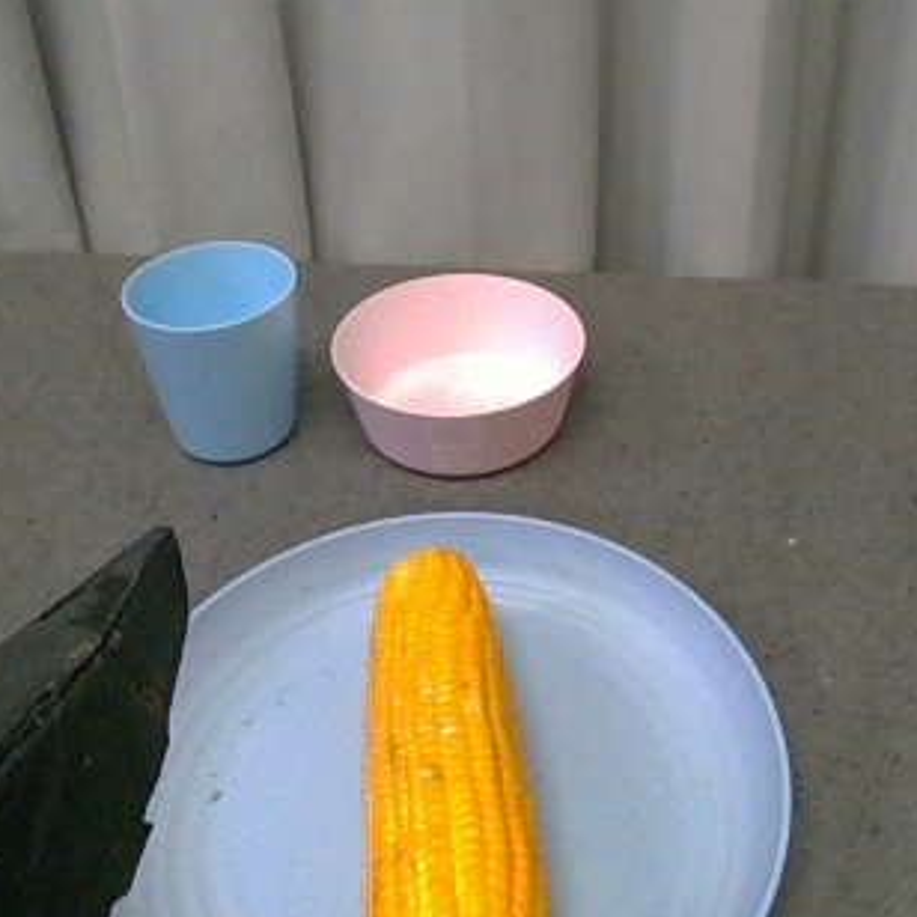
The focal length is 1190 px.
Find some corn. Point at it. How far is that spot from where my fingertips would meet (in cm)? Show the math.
Where the fingertips would meet: at (645, 557), depth ~ 10.0 cm
Corn: at (454, 870), depth ~ 32.6 cm
Ahead = object depth - fingertip depth = 32.6 - 10.0 = 22.6 cm
Right of the fingertips ~ -3.5 cm
Down from the fingertips ~ 13.8 cm
Total distance = sqrt(ahead**2 + right**2 + down**2) = sqrt(22.6**2 + (-3.5)**2 + 13.8**2) = 26.7 cm
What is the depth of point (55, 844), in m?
0.08
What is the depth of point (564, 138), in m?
0.68
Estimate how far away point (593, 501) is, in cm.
53.4
